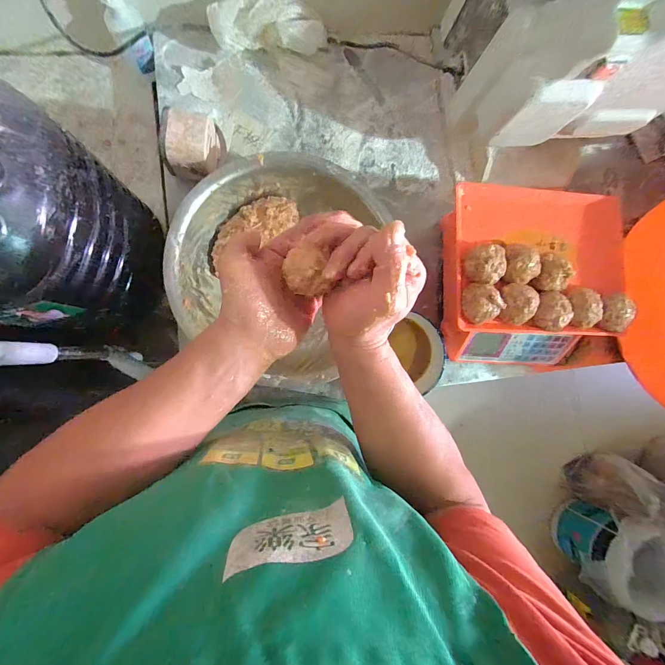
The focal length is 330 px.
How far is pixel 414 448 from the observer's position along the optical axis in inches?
12.76

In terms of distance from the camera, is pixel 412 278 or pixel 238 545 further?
pixel 412 278

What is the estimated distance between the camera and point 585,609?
148.5 cm

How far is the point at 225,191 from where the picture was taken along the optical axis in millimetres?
523

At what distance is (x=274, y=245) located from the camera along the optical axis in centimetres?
32.6

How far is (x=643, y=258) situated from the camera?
23.33 inches

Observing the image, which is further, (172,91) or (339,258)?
(172,91)

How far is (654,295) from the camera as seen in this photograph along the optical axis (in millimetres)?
563

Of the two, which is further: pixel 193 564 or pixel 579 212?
pixel 579 212

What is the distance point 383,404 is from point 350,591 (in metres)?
0.169

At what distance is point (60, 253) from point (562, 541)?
2.045 metres

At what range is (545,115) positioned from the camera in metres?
0.499

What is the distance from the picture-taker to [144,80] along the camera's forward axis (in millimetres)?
633

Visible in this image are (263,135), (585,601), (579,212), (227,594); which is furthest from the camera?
(585,601)

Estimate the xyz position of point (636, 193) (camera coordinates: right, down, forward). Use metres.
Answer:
(0.680, -0.312, 0.744)

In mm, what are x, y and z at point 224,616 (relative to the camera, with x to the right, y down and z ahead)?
(-47, 123, 145)

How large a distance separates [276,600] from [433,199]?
67.1 centimetres

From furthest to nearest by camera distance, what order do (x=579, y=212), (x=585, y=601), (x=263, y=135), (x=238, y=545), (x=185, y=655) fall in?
(x=585, y=601) → (x=263, y=135) → (x=579, y=212) → (x=238, y=545) → (x=185, y=655)

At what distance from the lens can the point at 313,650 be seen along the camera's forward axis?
13.6 cm

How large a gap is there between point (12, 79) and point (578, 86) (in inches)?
36.92

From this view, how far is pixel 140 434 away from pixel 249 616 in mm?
184

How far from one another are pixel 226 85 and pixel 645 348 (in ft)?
2.962

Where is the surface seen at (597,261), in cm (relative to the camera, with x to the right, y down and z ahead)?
(41.9, -11.2, 52.5)
